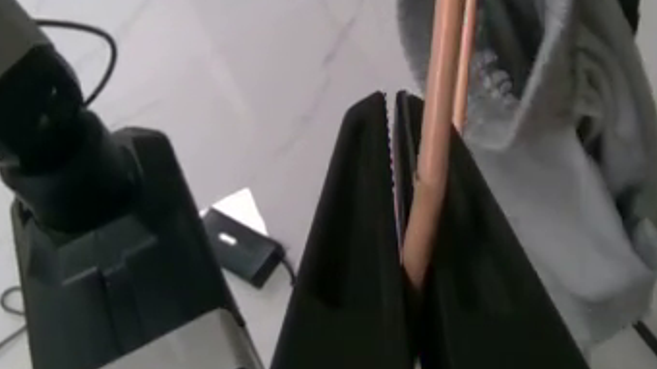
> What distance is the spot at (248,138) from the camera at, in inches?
60.3in.
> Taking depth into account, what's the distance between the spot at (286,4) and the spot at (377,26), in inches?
11.7in.
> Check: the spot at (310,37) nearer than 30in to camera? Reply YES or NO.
NO.
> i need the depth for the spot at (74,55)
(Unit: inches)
73.3in.
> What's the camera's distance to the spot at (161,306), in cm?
47.8cm.
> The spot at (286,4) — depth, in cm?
177.6cm.
